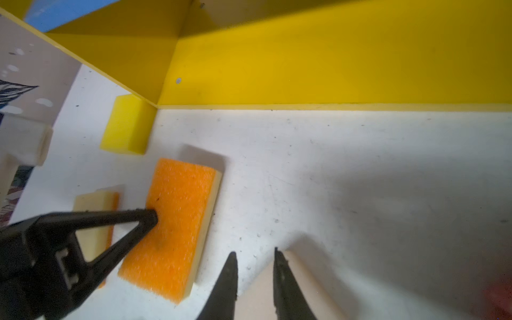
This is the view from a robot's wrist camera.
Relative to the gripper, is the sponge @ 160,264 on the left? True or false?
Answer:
true
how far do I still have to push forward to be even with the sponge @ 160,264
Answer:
0.05 metres
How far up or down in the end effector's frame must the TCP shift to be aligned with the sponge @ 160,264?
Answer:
down 0.08 metres
